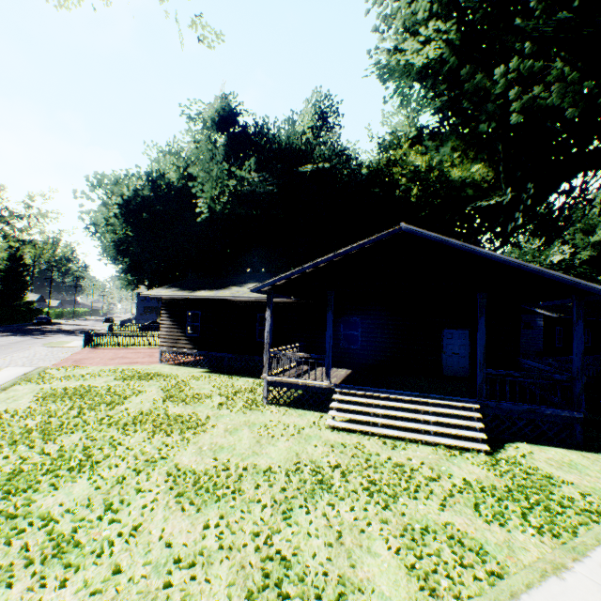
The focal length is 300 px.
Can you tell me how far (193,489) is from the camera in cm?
590

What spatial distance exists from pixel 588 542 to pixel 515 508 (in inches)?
41.6

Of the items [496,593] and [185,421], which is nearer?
[496,593]

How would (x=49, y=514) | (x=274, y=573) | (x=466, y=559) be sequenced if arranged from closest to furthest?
(x=274, y=573), (x=466, y=559), (x=49, y=514)

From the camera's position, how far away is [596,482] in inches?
270

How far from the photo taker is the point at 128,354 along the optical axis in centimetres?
2323

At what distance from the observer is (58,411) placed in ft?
32.1

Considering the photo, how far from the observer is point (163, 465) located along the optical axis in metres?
6.72

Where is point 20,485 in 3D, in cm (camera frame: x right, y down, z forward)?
(-541, 356, 580)

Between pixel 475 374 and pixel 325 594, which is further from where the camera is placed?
pixel 475 374

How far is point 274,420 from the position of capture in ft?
33.0

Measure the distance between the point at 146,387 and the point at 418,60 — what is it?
25.8 metres

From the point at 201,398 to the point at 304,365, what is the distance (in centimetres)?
541

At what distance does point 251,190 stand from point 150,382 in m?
13.9

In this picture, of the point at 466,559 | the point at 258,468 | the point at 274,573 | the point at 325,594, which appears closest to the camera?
the point at 325,594

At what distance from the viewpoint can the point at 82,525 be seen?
4742mm

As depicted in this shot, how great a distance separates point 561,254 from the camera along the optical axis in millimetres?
51312

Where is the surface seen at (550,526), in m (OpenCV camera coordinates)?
(4.34, 3.91, 5.21)

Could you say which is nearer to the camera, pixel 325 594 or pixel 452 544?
pixel 325 594

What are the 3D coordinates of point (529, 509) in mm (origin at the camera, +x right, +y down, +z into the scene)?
(4280, 3911, 5625)

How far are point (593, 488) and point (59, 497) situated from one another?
10.9m

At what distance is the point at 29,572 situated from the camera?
3916mm

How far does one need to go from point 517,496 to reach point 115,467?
8483mm
